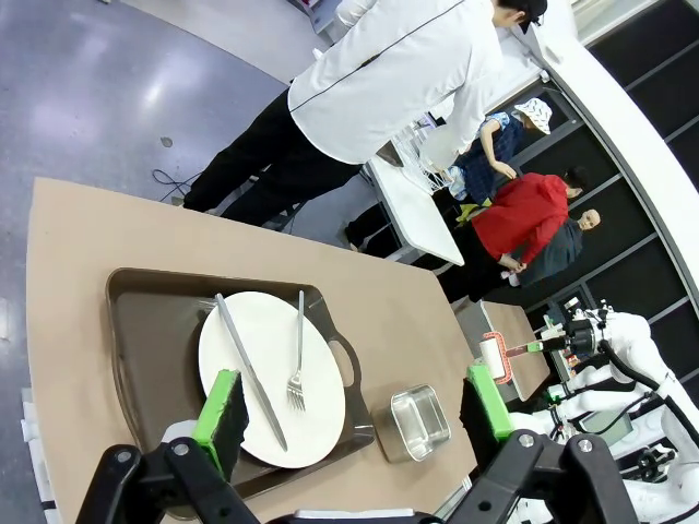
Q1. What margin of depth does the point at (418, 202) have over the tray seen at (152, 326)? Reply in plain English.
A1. Depth-wise, the point at (418, 202) exceeds the tray seen at (152, 326) by 120 centimetres.

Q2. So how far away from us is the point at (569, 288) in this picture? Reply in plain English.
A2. From the look of it, the point at (569, 288) is 403 centimetres from the camera.

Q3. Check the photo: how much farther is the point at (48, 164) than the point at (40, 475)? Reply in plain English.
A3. From the viewpoint, the point at (48, 164) is farther than the point at (40, 475) by approximately 50 centimetres.

